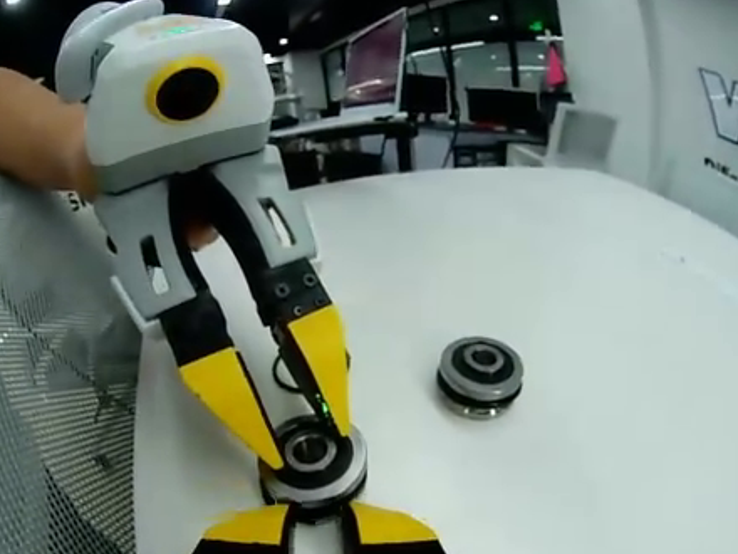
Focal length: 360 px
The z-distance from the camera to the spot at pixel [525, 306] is nine inches.
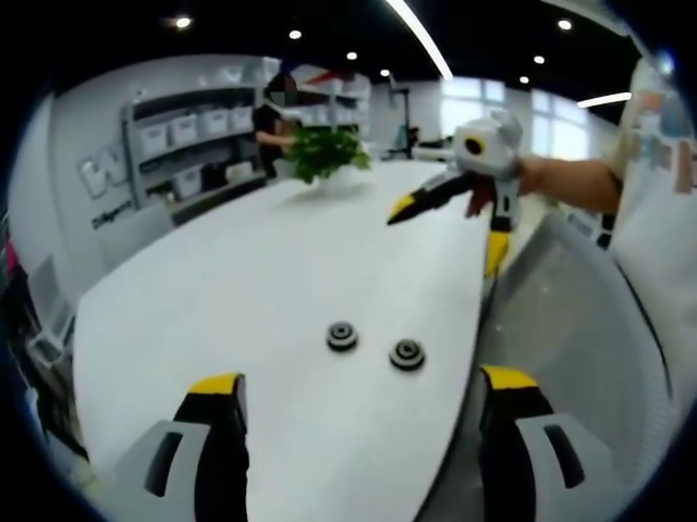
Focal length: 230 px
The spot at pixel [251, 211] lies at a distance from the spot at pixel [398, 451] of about thirty-seven inches.
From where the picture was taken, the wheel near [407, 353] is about ten inches away.
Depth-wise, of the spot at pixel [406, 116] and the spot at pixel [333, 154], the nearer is the spot at pixel [333, 154].
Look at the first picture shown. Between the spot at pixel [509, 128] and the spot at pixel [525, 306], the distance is ninety inches.
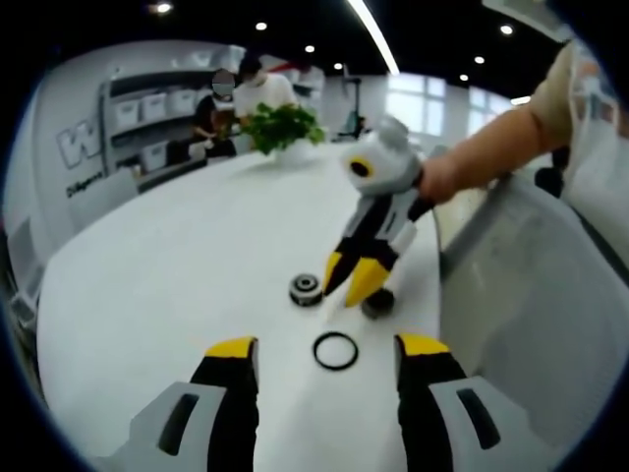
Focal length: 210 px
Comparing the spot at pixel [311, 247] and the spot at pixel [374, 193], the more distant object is the spot at pixel [311, 247].
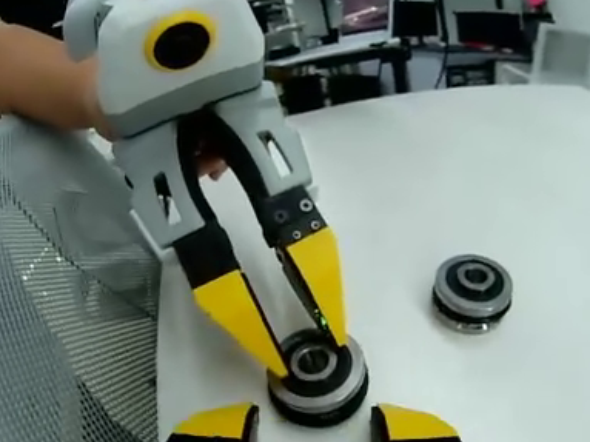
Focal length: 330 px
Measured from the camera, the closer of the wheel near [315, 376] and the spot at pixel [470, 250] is the wheel near [315, 376].
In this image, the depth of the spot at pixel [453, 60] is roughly sixty-five inches.
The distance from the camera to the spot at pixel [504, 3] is ninety inches.
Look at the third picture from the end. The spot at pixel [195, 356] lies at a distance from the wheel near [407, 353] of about twelve inches.
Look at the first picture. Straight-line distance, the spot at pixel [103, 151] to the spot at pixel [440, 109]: one hundred twelve inches.
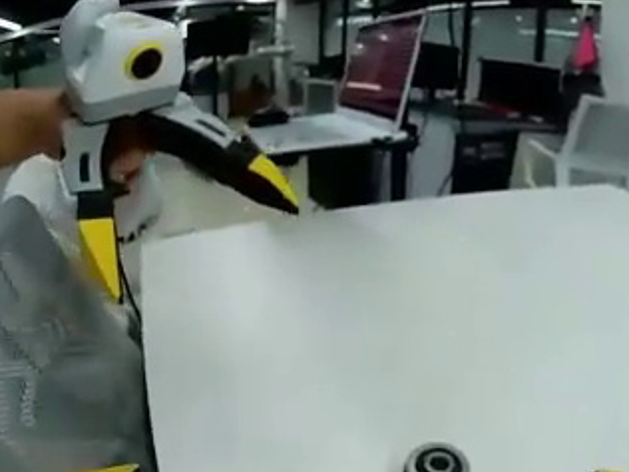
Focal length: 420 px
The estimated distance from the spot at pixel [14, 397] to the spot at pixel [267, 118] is thirty-one inches.
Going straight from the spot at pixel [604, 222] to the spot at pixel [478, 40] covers one hundred forty-two inches.
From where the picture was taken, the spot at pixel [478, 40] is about one hundred forty-one inches away.
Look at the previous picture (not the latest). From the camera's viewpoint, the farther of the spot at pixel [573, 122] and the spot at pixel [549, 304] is the spot at pixel [573, 122].
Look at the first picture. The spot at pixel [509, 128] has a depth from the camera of eighty-three inches.
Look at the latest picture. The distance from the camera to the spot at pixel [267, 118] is thirty-six inches.
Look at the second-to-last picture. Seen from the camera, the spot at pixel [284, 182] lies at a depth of five inches.
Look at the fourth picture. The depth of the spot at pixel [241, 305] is five inches.
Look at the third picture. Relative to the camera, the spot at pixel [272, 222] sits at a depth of seventeen inches.
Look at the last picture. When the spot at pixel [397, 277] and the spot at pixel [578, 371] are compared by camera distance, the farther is the spot at pixel [397, 277].
